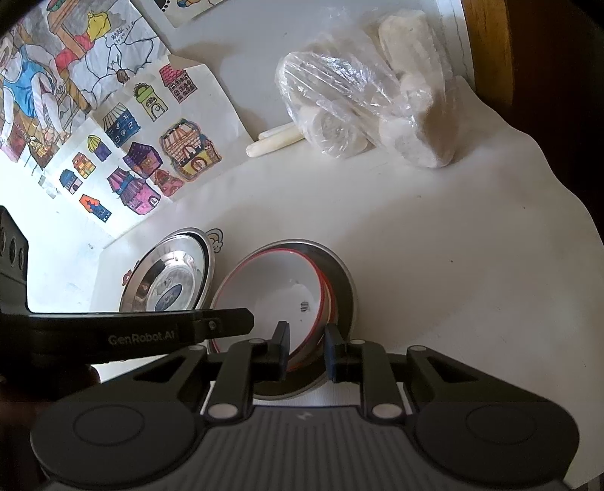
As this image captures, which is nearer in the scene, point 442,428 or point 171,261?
point 442,428

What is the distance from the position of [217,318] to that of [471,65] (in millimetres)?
438

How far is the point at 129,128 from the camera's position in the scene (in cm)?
34.1

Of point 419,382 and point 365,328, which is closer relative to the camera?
point 419,382

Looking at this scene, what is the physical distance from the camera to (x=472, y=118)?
0.887 ft

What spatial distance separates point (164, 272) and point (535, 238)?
1.420 ft

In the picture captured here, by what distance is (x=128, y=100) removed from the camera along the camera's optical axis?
30.4 cm

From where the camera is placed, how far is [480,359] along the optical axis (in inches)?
6.47

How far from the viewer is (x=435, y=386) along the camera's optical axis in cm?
6.1

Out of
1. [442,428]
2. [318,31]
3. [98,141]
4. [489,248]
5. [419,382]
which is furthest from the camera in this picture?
[98,141]

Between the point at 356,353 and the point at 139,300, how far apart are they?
0.351 m

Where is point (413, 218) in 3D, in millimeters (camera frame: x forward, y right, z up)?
(246, 101, 40)

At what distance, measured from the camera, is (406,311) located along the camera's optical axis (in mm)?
208

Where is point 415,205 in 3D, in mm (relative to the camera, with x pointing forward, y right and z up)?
(251, 106, 54)

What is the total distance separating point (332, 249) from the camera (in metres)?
0.269

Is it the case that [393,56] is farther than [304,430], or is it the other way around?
[393,56]

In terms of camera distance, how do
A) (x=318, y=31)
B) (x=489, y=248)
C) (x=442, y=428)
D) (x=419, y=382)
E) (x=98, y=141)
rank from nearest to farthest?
(x=442, y=428) < (x=419, y=382) < (x=489, y=248) < (x=318, y=31) < (x=98, y=141)

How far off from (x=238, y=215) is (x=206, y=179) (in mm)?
140

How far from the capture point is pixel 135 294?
1.124 feet

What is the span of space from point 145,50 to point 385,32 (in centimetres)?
30.6

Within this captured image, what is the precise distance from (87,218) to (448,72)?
2.168 ft

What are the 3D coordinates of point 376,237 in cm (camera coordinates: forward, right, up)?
(25.3, 6.6, 2.2)

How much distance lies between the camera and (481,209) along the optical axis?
216 millimetres
